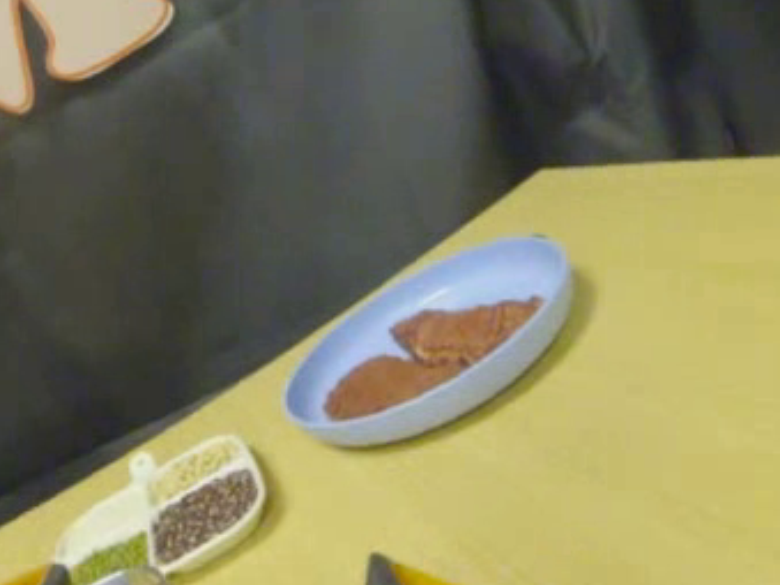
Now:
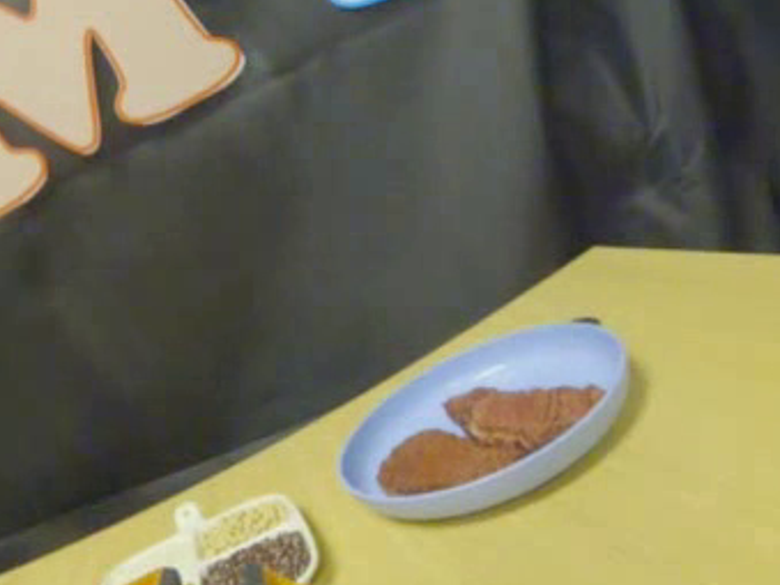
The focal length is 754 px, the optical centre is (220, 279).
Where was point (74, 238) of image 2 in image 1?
[17, 199]
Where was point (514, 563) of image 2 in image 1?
[464, 481]
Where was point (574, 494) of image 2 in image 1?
[521, 407]
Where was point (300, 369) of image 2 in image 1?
[252, 316]
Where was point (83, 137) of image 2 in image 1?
[16, 96]
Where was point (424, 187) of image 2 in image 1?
[362, 124]
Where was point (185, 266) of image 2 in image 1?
[127, 218]
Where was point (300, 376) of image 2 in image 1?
[253, 323]
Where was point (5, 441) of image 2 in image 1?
out of view
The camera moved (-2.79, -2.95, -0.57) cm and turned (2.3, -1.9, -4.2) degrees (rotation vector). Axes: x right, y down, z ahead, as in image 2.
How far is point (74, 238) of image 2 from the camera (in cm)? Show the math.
Match in image 1: (17, 199)
Lens distortion: too large to triangulate
Estimated depth ≈ 76.4 cm
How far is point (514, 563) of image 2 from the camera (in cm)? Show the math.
Match in image 1: (464, 481)
Lens distortion: too large to triangulate
Estimated depth ≈ 33.2 cm
